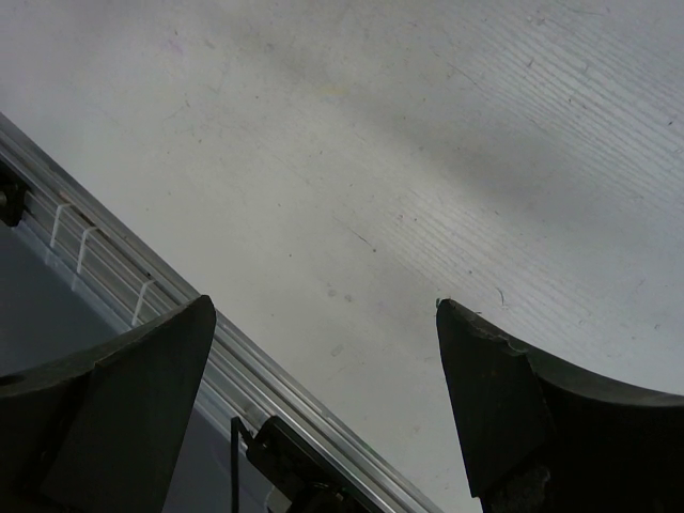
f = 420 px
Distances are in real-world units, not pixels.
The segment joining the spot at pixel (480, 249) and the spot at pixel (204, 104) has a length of 0.256 meters.
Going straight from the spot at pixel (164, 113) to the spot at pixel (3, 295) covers 0.432 meters.
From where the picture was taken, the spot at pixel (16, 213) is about 0.518 meters away.
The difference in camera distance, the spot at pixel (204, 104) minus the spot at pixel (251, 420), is -0.082 meters.
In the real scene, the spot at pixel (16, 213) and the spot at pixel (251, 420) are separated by 0.395 meters, point to point.
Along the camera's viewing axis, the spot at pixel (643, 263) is 0.248 meters out.
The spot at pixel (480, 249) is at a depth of 0.288 meters.
